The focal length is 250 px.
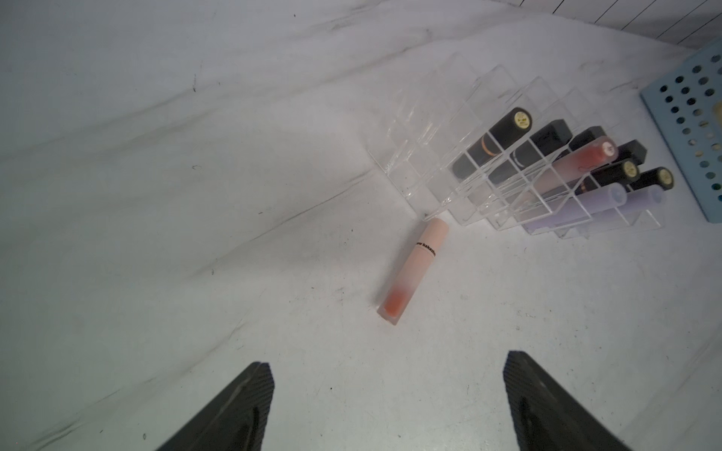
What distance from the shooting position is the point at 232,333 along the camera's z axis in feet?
0.585

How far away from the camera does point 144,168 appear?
0.606 feet

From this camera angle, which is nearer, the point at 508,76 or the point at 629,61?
the point at 508,76

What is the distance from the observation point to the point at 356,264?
0.210 meters

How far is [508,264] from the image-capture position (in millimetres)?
244

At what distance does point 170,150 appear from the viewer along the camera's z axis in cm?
19.1

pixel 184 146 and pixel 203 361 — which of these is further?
pixel 184 146

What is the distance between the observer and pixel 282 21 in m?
0.236

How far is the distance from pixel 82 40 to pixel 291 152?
0.168 metres

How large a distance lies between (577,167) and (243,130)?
27.3 centimetres

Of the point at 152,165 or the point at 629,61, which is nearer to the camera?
the point at 152,165

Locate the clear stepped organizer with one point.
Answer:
[421,128]

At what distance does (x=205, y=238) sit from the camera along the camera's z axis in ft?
0.610

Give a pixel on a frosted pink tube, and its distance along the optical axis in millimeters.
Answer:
[414,269], 209 millimeters

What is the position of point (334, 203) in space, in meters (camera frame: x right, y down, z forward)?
(-0.033, -0.018, 0.215)

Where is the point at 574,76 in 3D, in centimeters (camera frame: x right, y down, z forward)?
(25.4, -17.9, 32.2)

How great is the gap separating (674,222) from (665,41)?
0.303 m

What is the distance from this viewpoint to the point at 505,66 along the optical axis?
0.967ft
